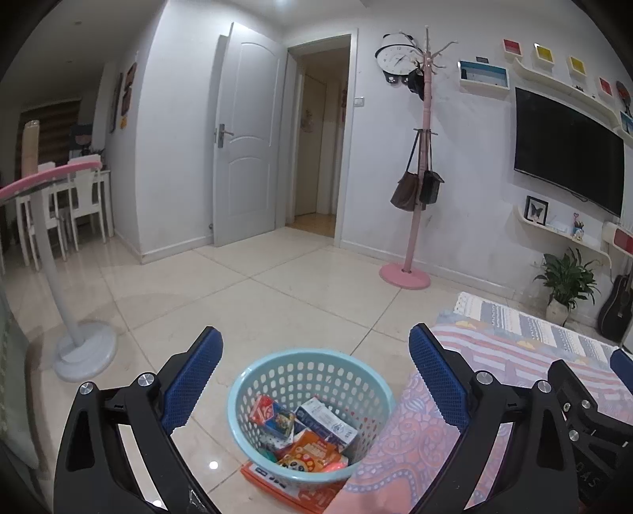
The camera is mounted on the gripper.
| the light blue basket located at <253, 380>-the tiled floor located at <245, 301> closer to camera | the light blue basket |
| point <237, 155> depth | 6.2 feet |
| depth reading for point <353, 193> | 6.5 feet |
